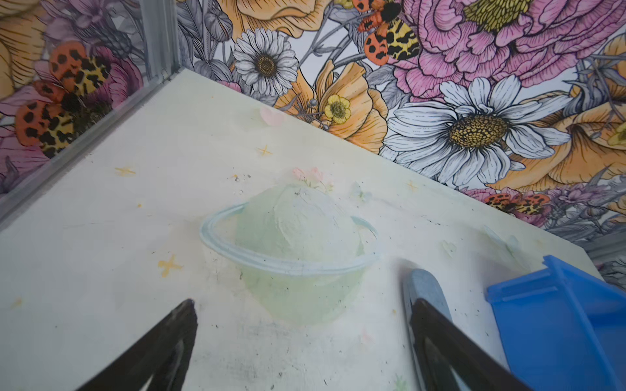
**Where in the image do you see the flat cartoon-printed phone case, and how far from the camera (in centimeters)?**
not visible

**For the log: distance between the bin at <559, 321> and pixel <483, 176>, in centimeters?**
32.3

